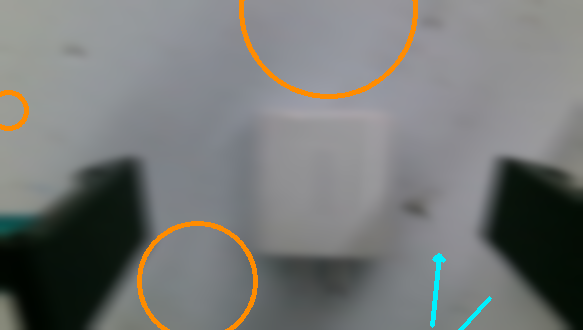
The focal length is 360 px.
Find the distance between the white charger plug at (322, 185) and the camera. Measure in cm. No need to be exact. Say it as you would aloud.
twelve centimetres
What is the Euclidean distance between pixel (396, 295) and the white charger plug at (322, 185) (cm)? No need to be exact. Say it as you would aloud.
six centimetres
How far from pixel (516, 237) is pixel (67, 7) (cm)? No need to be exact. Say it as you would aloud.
eighteen centimetres
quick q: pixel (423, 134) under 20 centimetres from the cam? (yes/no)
yes
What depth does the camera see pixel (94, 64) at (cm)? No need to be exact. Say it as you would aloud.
fifteen centimetres
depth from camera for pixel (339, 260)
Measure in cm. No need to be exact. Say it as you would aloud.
fourteen centimetres
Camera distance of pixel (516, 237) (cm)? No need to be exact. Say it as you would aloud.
nine centimetres
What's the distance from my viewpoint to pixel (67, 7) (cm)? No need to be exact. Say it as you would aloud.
fifteen centimetres
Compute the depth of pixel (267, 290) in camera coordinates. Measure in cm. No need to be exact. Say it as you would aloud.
fourteen centimetres
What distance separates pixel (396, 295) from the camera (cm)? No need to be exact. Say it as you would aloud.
fourteen centimetres
